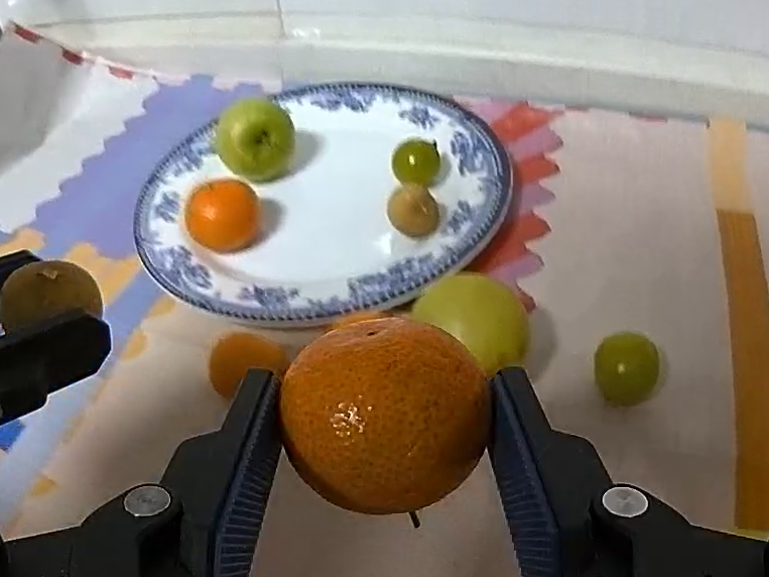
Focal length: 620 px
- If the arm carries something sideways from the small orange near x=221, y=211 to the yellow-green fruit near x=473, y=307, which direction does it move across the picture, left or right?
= right
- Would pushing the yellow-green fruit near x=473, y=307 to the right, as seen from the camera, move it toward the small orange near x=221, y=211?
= no
